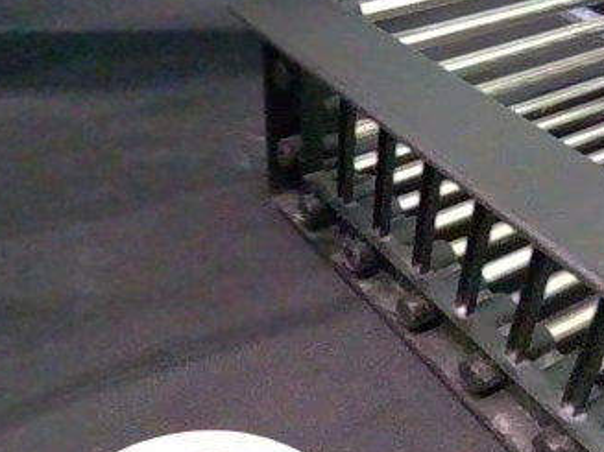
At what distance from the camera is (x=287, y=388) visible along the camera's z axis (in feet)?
0.722

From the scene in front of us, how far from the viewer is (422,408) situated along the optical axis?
0.695 ft

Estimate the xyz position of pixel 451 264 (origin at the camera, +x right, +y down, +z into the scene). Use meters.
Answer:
(0.048, 0.013, 0.233)

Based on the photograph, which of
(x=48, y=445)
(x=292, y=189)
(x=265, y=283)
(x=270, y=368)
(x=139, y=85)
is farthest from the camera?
(x=139, y=85)

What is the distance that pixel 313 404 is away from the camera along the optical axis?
0.214m

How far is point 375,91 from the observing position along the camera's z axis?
187mm

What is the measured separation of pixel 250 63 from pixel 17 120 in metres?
0.123

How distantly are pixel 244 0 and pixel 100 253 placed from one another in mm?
106

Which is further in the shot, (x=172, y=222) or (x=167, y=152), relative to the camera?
(x=167, y=152)

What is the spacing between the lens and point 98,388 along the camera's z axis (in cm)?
22.2

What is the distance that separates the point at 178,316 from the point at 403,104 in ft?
0.364

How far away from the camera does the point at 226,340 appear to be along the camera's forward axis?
237mm

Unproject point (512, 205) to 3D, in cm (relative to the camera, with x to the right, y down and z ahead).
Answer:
(4.3, -0.4, 14.7)

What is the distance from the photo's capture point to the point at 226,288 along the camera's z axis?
0.258m

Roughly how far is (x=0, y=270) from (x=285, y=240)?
104 millimetres

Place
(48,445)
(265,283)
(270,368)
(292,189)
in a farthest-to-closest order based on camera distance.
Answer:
1. (292,189)
2. (265,283)
3. (270,368)
4. (48,445)

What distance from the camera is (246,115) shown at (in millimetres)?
360

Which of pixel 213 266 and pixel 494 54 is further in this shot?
pixel 494 54

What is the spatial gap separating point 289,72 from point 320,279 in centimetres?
7.2

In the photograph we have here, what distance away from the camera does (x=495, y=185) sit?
15.3cm

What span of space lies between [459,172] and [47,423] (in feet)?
0.458

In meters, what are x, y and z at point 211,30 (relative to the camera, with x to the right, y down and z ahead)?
(-0.052, -0.113, 0.445)

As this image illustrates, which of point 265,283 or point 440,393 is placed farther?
point 265,283
